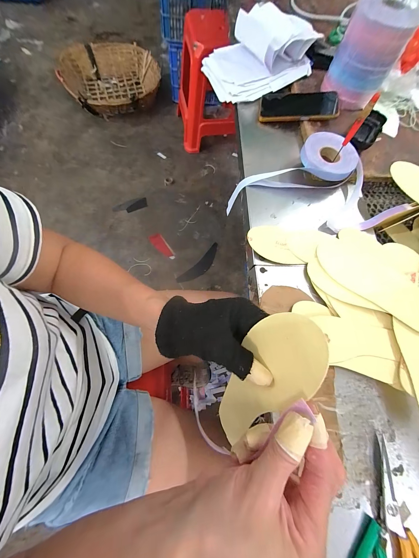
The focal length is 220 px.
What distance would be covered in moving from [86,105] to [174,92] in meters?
0.57

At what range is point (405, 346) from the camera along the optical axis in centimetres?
30.9

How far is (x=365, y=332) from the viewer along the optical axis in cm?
32.2

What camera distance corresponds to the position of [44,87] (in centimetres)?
148.0

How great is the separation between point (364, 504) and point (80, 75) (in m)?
2.28

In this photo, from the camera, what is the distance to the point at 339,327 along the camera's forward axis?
323mm

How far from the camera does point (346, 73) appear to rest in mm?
456

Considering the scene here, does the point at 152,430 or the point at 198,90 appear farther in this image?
the point at 198,90

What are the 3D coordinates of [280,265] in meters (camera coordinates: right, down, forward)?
(0.120, -0.023, 0.369)

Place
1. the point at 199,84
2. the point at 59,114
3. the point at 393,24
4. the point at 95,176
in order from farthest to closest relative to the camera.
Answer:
the point at 59,114 > the point at 95,176 > the point at 199,84 > the point at 393,24

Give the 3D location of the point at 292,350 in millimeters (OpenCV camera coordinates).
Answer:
(64, 55, 167)

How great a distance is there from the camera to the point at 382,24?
38.3cm

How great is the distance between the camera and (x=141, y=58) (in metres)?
1.45

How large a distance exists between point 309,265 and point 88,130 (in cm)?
165.3

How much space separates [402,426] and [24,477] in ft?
1.41

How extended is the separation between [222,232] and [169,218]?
303 millimetres

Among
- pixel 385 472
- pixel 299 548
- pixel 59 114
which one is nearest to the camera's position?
pixel 299 548

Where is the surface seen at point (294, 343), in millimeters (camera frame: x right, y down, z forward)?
(65, 49, 165)

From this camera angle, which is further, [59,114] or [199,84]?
[59,114]

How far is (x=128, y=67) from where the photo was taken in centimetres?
154.6

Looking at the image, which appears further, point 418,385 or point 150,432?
point 150,432

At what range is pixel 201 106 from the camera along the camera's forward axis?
3.931 ft

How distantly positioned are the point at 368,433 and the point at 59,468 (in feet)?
1.32
